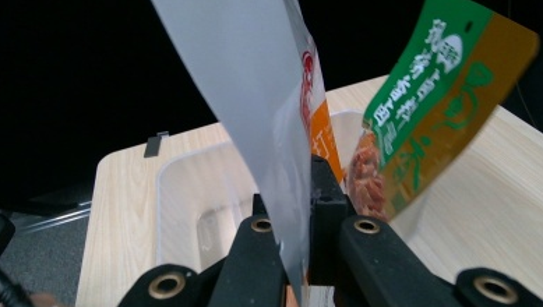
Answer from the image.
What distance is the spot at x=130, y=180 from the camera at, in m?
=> 0.431
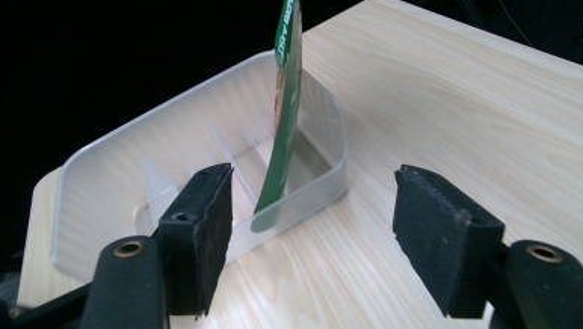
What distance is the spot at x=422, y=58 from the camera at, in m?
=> 0.402
